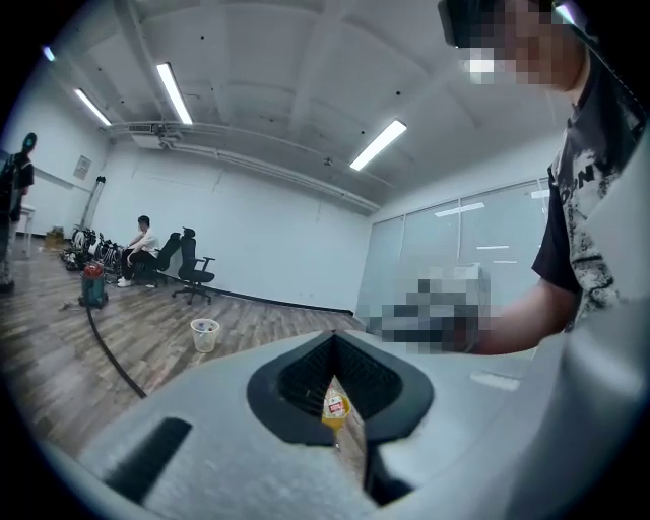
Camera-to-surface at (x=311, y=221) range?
approx. 356 cm
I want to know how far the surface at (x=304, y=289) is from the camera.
approx. 349 cm
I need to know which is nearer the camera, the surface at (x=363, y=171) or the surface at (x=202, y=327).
the surface at (x=202, y=327)
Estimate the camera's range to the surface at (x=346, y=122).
approx. 240 cm
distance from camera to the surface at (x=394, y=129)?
approx. 153 cm
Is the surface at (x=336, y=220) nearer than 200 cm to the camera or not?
no
